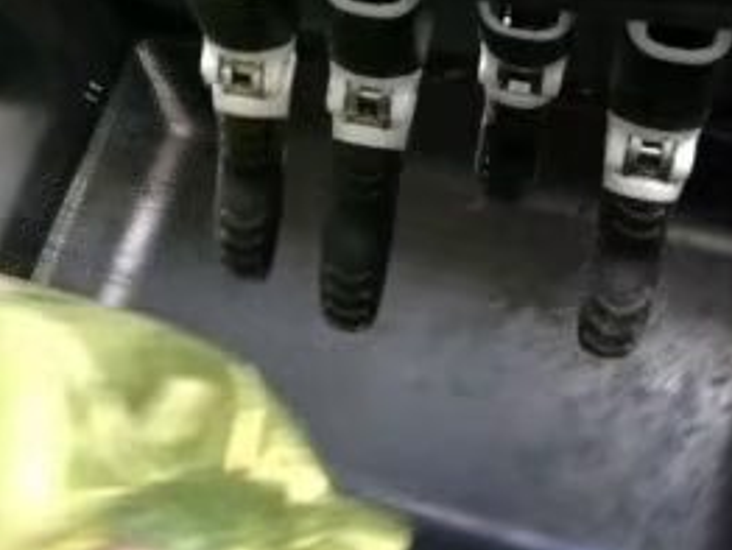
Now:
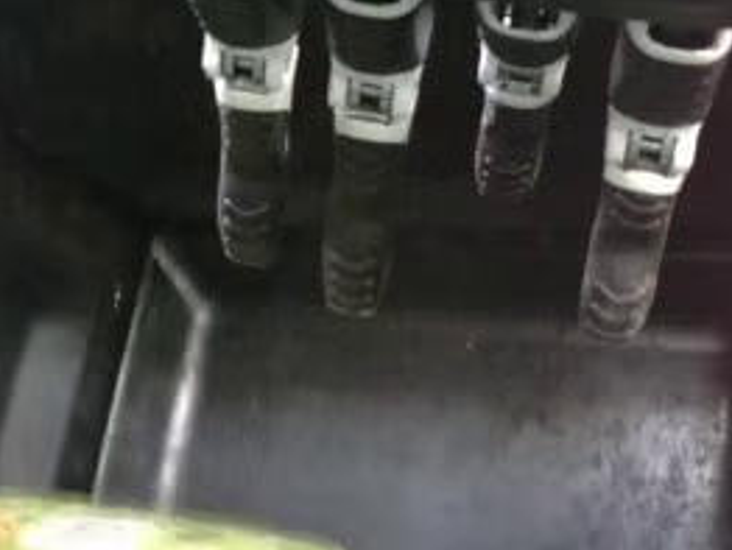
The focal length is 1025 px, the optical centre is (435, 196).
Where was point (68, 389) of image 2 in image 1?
[15, 183]
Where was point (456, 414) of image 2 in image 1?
[446, 280]
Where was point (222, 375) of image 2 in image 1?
[190, 198]
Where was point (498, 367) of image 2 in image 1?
[504, 233]
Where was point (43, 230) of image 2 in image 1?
out of view
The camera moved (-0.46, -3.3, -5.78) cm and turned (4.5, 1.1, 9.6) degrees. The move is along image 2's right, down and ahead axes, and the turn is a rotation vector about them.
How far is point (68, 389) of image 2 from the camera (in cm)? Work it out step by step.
In image 1: (15, 183)
Lens distortion: too large to triangulate
Depth ≈ 43.1 cm
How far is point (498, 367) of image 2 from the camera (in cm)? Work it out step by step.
In image 1: (504, 233)
Lens distortion: small
Corrected for the turn = (504, 233) rotated by (-4.5, -1.1, -9.6) degrees = (497, 303)
Parallax in y = 303 - 367 = -64 px
Pixels from centre = 303 - 196 = 107 px
Depth = (focal length * move down - pixels from centre * move ahead) / parallax = (1025 * (-3.3) - 107 * (-5.78)) / (-64) = (-3382.5 - (-618.46)) / (-64) = -2764.04 / (-64) = 43.2 cm
